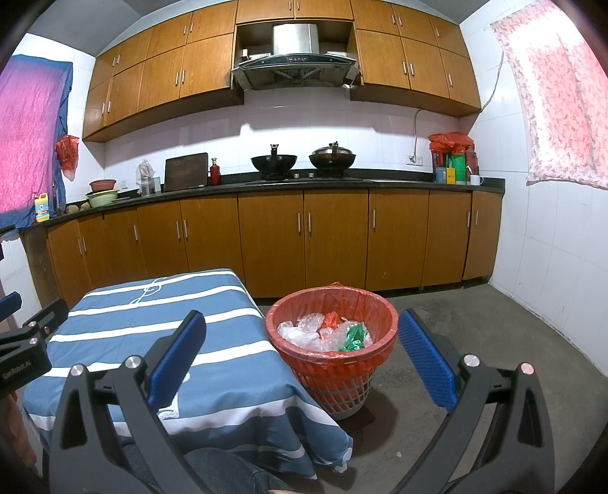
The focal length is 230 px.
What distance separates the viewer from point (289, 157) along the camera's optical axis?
4.630ft

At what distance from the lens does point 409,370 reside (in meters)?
0.861

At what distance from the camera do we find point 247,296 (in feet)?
1.958

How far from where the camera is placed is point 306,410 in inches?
11.97

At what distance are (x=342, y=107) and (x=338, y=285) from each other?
65.16 inches

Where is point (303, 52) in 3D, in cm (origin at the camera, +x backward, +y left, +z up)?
(-126.0, -0.3, 143.7)

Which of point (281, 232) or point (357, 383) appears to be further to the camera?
point (281, 232)

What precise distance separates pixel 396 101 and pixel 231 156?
4.770 ft

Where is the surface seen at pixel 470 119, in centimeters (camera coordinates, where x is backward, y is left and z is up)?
(-144.8, -151.0, 116.1)

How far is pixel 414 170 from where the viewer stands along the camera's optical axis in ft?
5.832

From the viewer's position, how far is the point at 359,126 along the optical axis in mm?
1691

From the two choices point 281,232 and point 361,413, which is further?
point 281,232

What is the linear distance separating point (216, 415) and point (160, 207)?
140.2 centimetres

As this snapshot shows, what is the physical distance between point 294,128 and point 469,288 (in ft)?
6.195

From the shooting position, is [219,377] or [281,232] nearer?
[219,377]

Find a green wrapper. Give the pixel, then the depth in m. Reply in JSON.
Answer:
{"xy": [355, 338], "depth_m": 0.464}

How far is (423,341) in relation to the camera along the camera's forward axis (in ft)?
0.286

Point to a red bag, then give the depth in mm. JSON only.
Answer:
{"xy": [330, 357], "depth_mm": 346}

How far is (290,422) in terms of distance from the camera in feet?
0.960
